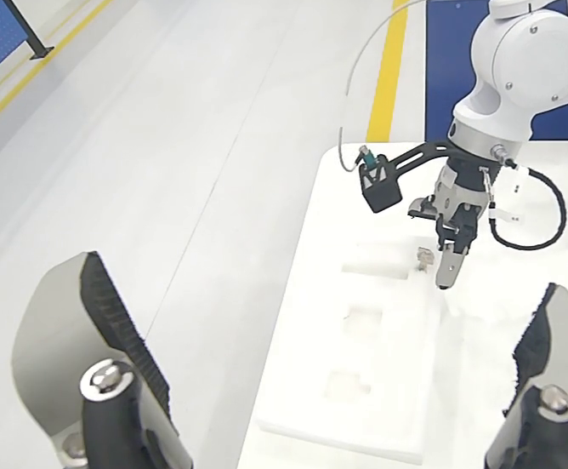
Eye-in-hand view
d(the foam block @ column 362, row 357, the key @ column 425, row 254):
0.18 meters
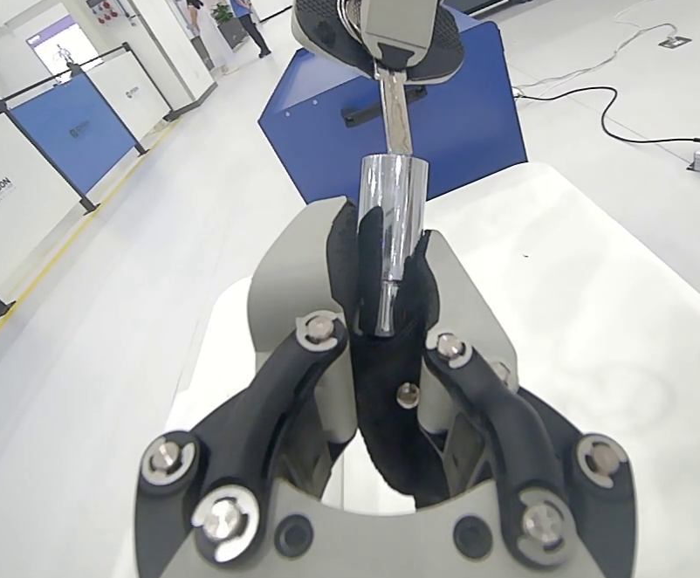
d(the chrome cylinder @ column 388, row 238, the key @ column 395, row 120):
0.04 meters
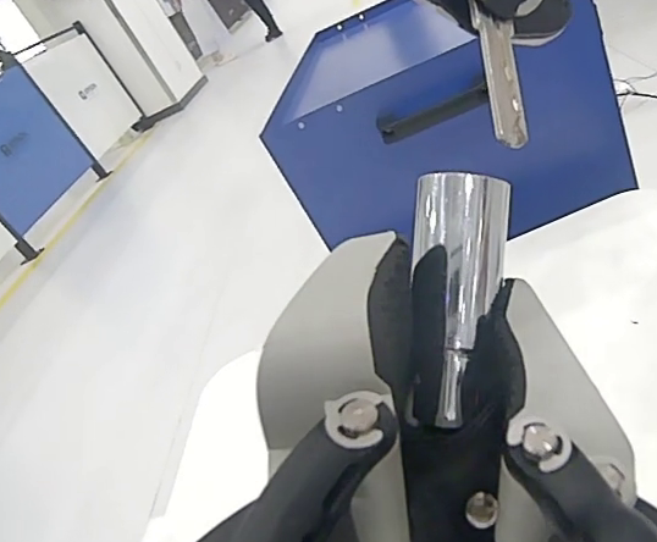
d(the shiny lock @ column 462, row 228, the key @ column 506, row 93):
0.03 meters
